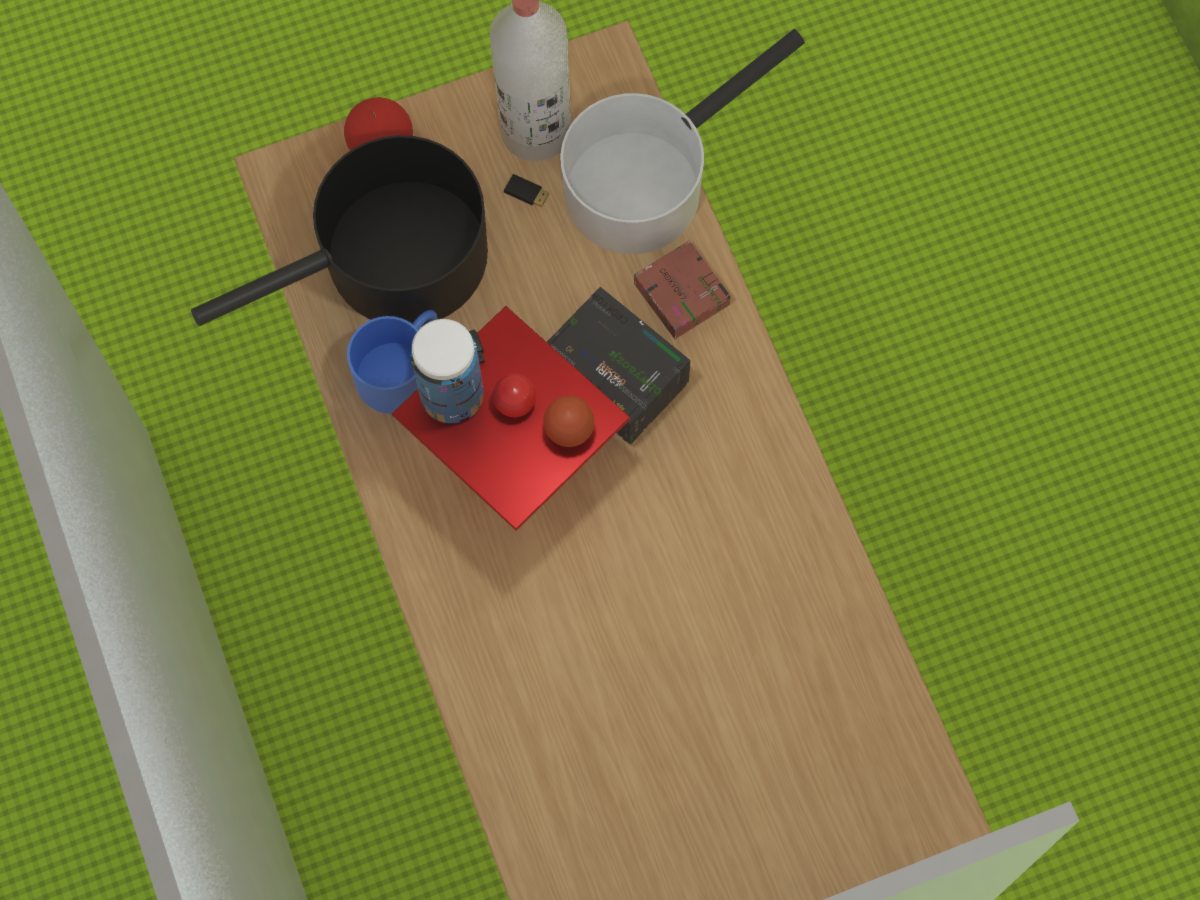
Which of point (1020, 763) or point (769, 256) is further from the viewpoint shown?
point (769, 256)

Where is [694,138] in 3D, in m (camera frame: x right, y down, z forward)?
(0.113, -0.372, 2.679)

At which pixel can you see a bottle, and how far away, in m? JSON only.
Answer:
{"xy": [531, 78], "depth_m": 2.563}

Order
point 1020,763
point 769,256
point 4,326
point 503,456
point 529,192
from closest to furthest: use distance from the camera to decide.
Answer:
point 4,326, point 503,456, point 529,192, point 1020,763, point 769,256

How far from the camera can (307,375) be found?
11.384ft

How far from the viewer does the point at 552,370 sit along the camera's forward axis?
2.530 m

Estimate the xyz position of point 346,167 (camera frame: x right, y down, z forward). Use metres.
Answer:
(-0.300, -0.334, 2.657)

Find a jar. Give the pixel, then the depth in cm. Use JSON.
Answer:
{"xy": [447, 371], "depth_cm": 237.6}

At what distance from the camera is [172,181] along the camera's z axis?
358.3 cm

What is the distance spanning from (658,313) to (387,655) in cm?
88.4

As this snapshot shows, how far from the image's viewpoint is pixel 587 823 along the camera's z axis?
8.161ft

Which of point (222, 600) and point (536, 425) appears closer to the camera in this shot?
point (536, 425)

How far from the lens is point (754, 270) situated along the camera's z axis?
3520mm

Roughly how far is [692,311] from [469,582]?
1.366 feet

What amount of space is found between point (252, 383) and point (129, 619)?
118.2 cm

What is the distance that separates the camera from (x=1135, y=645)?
10.868 ft

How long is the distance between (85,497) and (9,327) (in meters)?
0.208

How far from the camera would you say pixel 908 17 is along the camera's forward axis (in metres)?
3.666

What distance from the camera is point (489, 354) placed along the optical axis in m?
2.538
